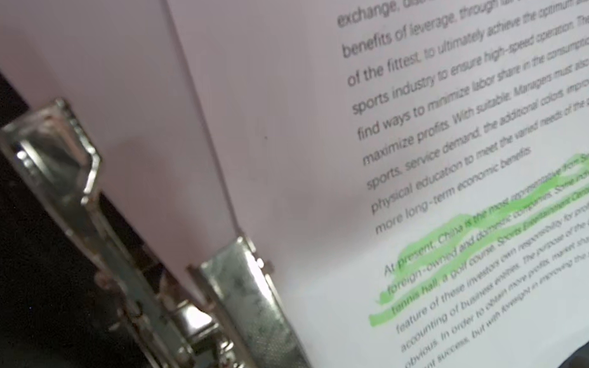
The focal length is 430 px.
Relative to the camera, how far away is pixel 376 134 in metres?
0.103

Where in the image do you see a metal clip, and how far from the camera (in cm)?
(241, 365), 10.0 cm

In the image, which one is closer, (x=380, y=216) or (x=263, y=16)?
(x=263, y=16)

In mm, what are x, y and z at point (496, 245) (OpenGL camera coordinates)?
(67, -19, -135)

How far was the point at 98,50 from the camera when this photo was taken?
7.7cm

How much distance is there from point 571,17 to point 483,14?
0.119 ft

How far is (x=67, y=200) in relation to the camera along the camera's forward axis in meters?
0.080

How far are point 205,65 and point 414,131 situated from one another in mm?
55

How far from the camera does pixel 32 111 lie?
76 mm

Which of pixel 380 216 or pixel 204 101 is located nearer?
pixel 204 101

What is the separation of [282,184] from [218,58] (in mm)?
30

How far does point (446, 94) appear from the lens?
4.22 inches

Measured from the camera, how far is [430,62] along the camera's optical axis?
10.2cm

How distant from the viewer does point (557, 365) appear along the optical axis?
176 mm

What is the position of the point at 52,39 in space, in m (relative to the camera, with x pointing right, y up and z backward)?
(-0.039, 0.023, -0.075)

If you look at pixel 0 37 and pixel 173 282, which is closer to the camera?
pixel 0 37

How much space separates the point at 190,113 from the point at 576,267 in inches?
6.17

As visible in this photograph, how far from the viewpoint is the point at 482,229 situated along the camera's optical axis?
130 mm
